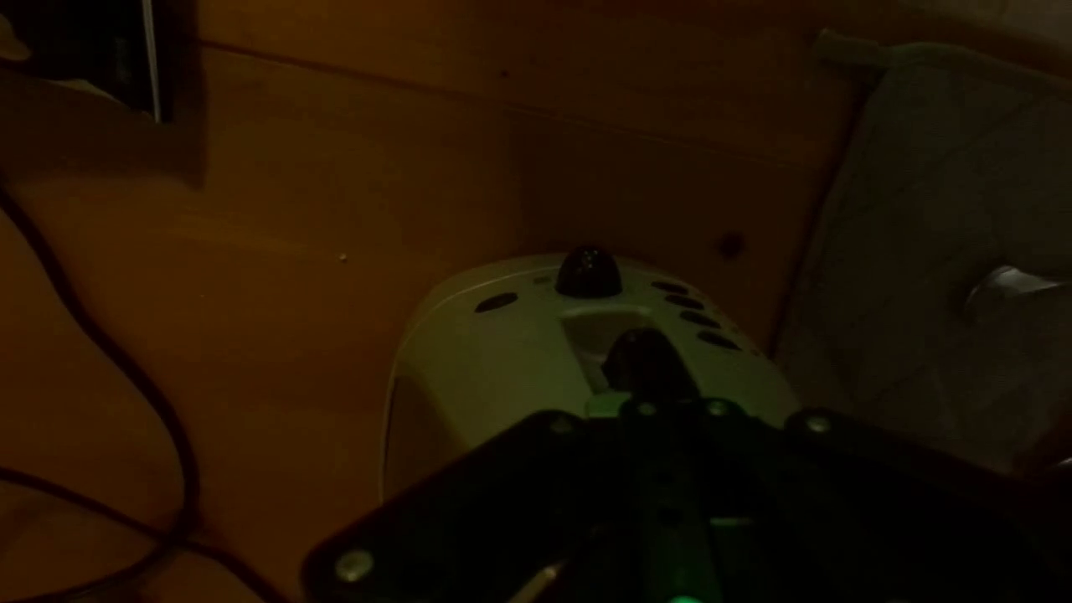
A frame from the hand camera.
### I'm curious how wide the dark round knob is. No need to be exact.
24 mm.

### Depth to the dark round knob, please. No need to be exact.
238 mm.

